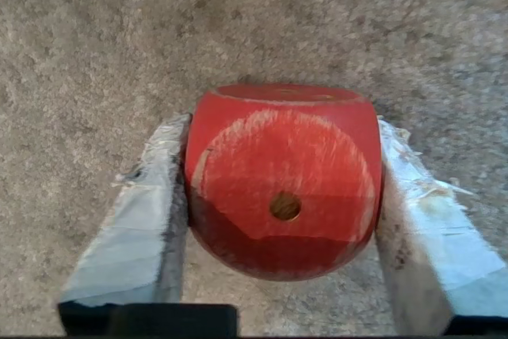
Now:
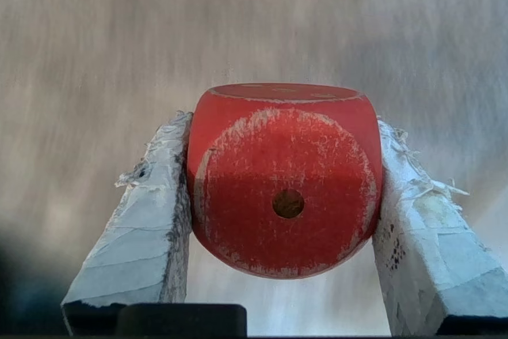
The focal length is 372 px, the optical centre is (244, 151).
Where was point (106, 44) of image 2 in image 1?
[41, 275]
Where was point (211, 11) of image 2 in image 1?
[189, 254]
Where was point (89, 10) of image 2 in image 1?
[24, 234]
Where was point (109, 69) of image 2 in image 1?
[39, 306]
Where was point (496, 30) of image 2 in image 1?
out of view
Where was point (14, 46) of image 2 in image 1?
out of view
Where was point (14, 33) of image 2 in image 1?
out of view
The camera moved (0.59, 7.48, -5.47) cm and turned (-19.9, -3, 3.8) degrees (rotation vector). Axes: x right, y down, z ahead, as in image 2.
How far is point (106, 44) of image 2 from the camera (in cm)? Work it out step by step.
In image 1: (41, 275)
Lens distortion: small
With the camera's turn undone = (41, 275) rotated by (19.9, 3, -3.8) degrees = (80, 152)
Disparity in y = 152 - 44 = 108 px
Pixels from centre = 152 - 151 = 1 px
Depth = (focal length × move down - pixels from centre × move ahead) / disparity = (372 × 7.48 - 1 × (-5.47)) / 108 = (2782.56 - (-5.47)) / 108 = 2788.03 / 108 = 25.8 cm
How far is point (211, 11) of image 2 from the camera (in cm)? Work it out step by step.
In image 1: (189, 254)
Lens distortion: small
With the camera's turn undone = (189, 254) rotated by (19.9, 3, -3.8) degrees = (213, 125)
Disparity in y = 125 - 11 = 114 px
Pixels from centre = 125 - 151 = -26 px
Depth = (focal length × move down - pixels from centre × move ahead) / disparity = (372 × 7.48 - (-26) × (-5.47)) / 114 = (2782.56 - 142.22) / 114 = 2640.34 / 114 = 23.2 cm
